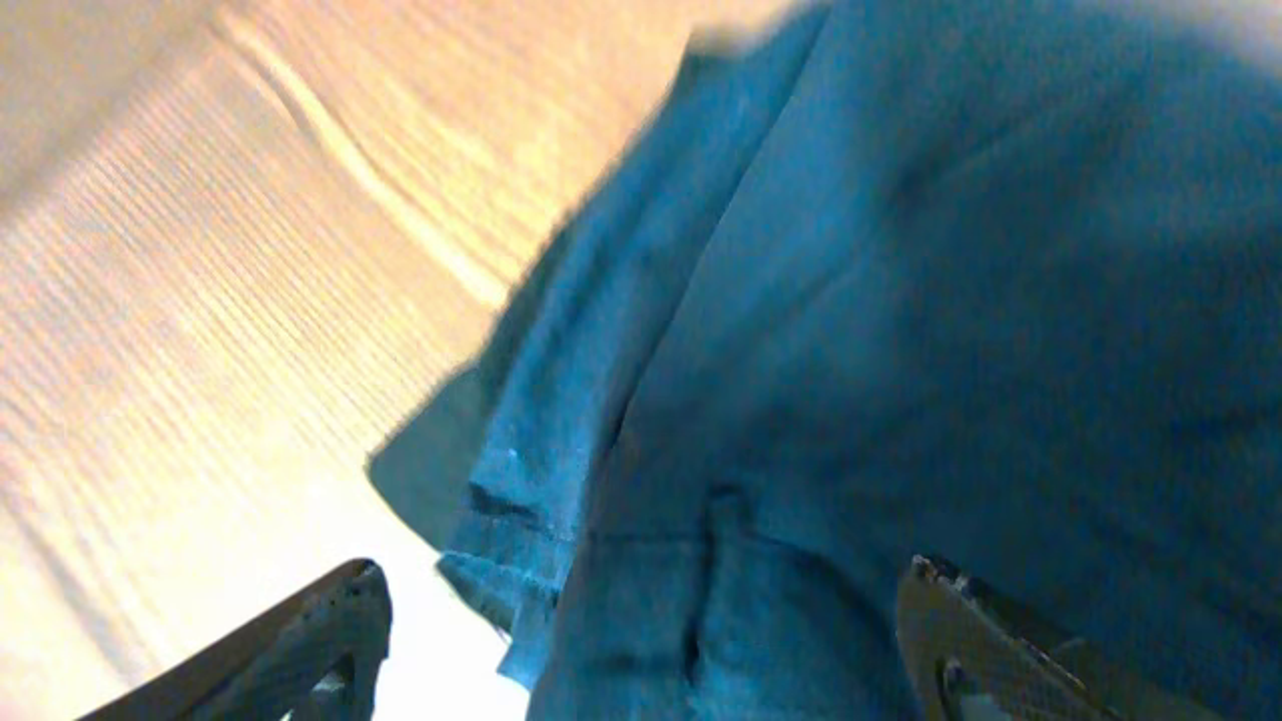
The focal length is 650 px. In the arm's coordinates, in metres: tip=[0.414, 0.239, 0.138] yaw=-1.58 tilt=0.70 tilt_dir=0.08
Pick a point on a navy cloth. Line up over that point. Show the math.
Navy cloth: at (710, 467)
Where the gripper would land: (669, 550)
Gap right in the image ≈ 0.013 m
Gap up in the image ≈ 0.025 m
Image right, in the arm's axes = (cos(yaw), sin(yaw)) = (cos(-1.58), sin(-1.58)) = (-0.009, -1.000)
Image up, in the arm's axes = (-sin(yaw), cos(yaw)) = (1.000, -0.009)
Move = gap right × image right + gap up × image up = 0.013 × (-0.009, -1.000) + 0.025 × (1.000, -0.009) = (0.025, -0.013) m
Goal = tip + move = (0.414, 0.239) + (0.025, -0.013) = (0.439, 0.226) m
Distance to move = √(0.025² + (-0.013)²) = 0.028 m
Lined up before the move (within 0.02 m)? 0.028 ≥ 0.02, so no
